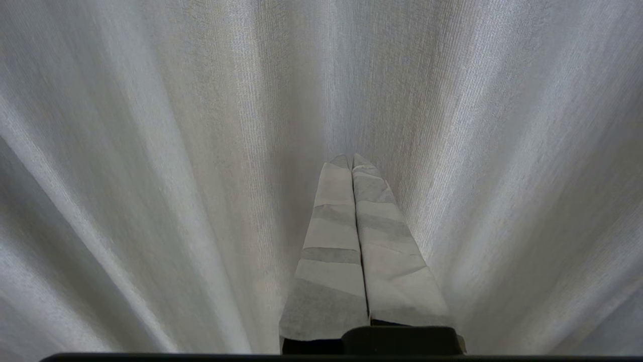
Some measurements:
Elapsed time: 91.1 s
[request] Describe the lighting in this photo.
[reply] The lighting is soft and rather dim, with light and shadow alternating across the folds.
[request] depth of the curtain fabric at (151, 151)
[reply] Estimated at 8.4 inches.
[request] how far away is the spot at pixel (175, 100) from the camera in this shot
[reply] The spot at pixel (175, 100) sits about 7.6 inches away.
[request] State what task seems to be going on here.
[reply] The gripper seems to be reaching toward the hanging fabric, perhaps to grasp or move it.
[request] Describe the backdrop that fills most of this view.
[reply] Pale, softly folded fabric that looks like a curtain fills most of the view.
[request] Work out how far the spot at pixel (152, 34) is from the camera's viewpoint.
[reply] It's about 6.9 inches away.
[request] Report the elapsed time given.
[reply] 91.1 seconds
[request] How much distance separates the camera from the spot at pixel (143, 133)?
[reply] The depth is 8.1 inches.
